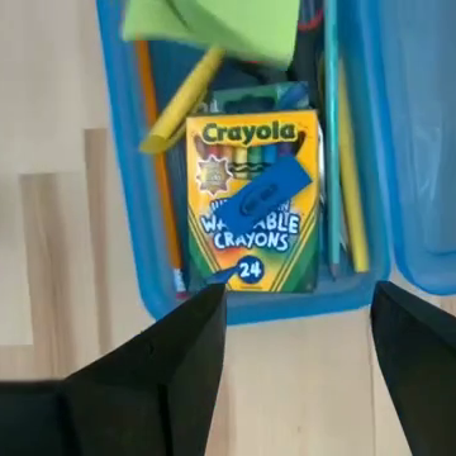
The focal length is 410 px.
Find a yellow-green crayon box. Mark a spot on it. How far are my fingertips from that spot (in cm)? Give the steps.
Where the fingertips would meet: at (301, 299), depth ≈ 10.9 cm
Yellow-green crayon box: at (275, 243), depth ≈ 22.4 cm
Ahead = object depth - fingertip depth = 22.4 - 10.9 = 11.5 cm
Right of the fingertips ≈ -0.3 cm
Down from the fingertips ≈ -1.1 cm
Distance = sqrt(ahead^2 + right^2 + down^2) = sqrt(11.5^2 + (-0.3)^2 + (-1.1)^2) = 11.6 cm
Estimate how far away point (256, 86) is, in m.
0.243
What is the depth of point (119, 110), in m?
0.245
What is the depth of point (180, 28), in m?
0.172
